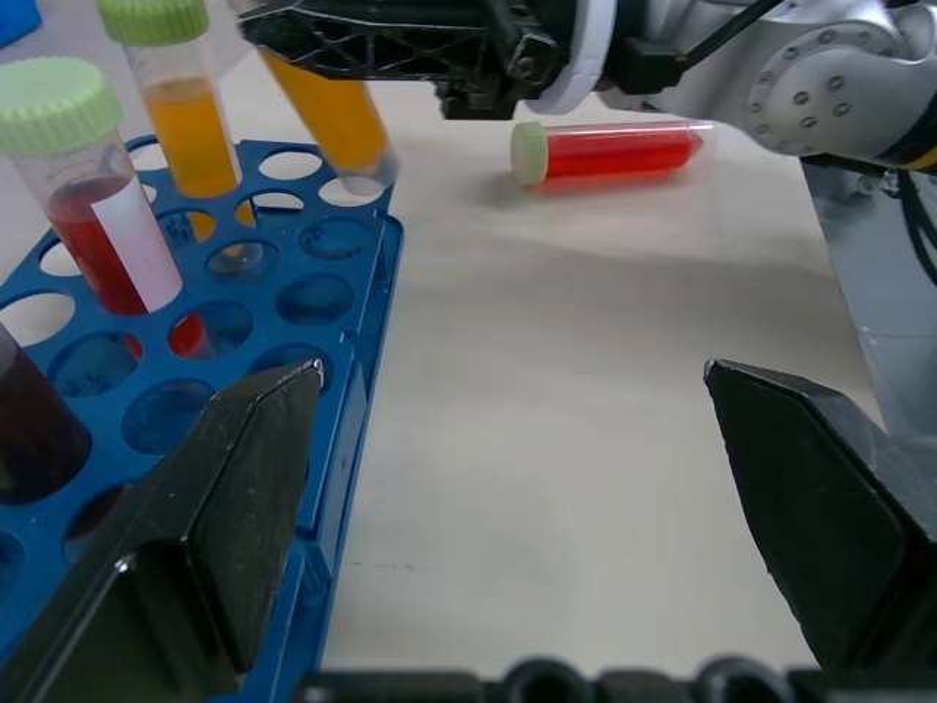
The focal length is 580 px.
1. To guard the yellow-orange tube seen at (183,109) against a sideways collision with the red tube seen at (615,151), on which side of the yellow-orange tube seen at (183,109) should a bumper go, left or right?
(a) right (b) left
a
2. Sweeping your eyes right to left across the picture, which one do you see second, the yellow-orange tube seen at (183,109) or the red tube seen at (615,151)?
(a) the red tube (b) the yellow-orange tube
b
